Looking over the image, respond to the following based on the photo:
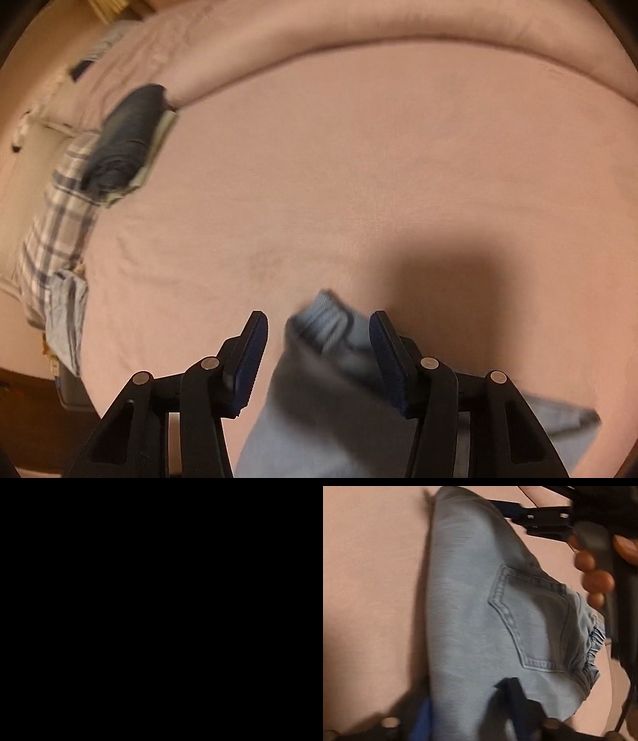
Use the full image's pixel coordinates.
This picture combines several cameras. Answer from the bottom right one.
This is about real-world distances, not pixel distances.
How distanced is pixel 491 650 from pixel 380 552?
0.111m

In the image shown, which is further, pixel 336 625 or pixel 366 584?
pixel 366 584

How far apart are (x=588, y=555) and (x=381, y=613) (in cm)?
15.2

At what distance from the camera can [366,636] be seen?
4.78 inches

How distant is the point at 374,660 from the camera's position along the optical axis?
11.9cm

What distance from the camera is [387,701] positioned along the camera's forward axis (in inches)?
4.53

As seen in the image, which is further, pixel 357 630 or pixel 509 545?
pixel 509 545

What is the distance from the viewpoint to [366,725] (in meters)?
0.099

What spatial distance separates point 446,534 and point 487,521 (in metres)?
0.039

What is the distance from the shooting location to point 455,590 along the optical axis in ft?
0.455

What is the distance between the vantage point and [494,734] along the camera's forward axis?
111 millimetres

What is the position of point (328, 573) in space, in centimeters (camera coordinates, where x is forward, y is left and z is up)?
(11.2, 9.9, 2.8)

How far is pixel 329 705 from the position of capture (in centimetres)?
8.7

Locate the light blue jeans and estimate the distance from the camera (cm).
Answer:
[474,610], 14.2 cm

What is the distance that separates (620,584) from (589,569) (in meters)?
0.026

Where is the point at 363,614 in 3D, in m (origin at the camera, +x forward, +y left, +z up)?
(0.125, 0.076, 0.001)

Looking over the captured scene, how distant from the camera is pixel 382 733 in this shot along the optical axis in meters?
0.070
